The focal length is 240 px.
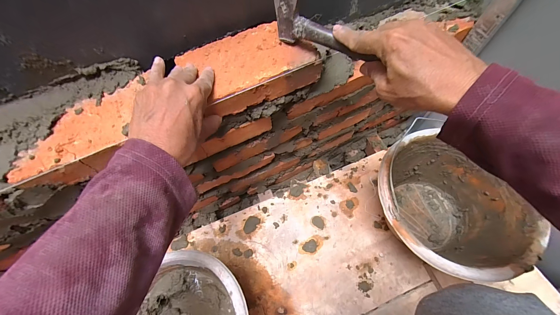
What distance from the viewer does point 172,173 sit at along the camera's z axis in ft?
0.776

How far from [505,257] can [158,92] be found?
55.0 cm

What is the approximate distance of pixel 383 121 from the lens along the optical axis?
654 mm

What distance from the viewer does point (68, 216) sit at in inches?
7.47

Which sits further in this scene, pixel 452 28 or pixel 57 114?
pixel 452 28

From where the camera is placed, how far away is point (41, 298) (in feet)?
0.520

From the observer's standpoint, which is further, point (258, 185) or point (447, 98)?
point (258, 185)

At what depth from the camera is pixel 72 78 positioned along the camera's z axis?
1.056 ft

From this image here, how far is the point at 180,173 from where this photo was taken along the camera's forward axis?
0.245 metres

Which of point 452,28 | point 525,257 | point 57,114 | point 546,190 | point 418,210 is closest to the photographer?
point 546,190

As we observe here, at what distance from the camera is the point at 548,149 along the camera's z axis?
17.4 centimetres

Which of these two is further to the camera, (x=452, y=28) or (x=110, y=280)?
(x=452, y=28)

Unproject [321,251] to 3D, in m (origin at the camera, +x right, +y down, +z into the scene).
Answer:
(0.093, 0.212, 0.541)

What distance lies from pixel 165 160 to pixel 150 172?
18 millimetres

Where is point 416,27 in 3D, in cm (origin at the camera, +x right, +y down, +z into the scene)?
(12.8, -12.1, 22.3)

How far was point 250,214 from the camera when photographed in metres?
0.592

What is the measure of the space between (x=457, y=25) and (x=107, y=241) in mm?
612

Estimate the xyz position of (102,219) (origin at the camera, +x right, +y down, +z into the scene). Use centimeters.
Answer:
(-14.2, 5.0, 19.2)

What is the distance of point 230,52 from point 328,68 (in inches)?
6.41

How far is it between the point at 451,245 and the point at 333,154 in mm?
329

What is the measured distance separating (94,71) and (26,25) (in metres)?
0.073

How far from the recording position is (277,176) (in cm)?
62.4

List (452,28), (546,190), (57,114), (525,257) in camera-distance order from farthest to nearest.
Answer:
(452,28) > (525,257) > (57,114) > (546,190)
